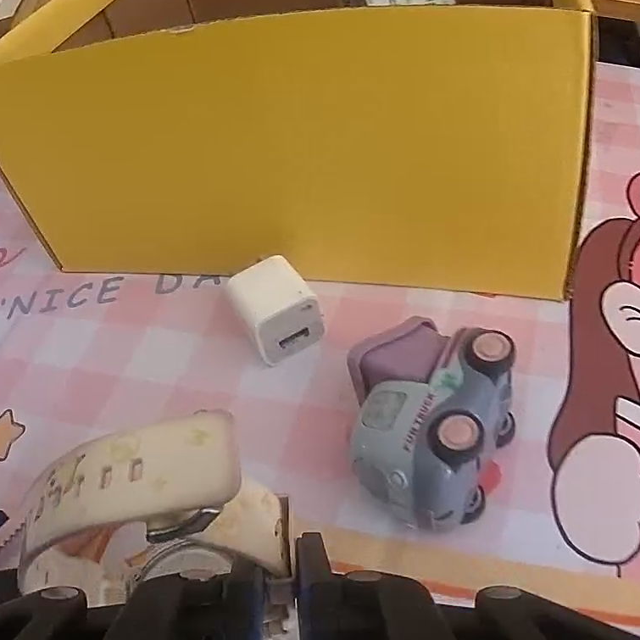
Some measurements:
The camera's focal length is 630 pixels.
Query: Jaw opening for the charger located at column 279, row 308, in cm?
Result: 2.6cm.
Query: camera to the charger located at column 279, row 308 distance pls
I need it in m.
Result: 0.220m.
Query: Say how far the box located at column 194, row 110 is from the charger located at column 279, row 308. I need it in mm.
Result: 76mm.
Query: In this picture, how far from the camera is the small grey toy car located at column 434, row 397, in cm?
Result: 16.7cm.
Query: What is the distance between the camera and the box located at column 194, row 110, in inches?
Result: 7.8in.
